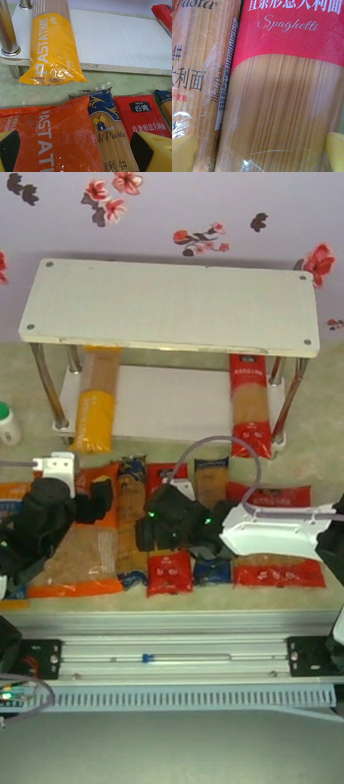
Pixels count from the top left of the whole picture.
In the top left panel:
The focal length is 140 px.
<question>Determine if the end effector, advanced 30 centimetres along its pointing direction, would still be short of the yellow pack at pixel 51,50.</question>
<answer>no</answer>
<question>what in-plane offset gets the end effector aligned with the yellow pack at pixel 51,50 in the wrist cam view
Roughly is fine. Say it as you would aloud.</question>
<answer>left: four centimetres, then up: two centimetres</answer>
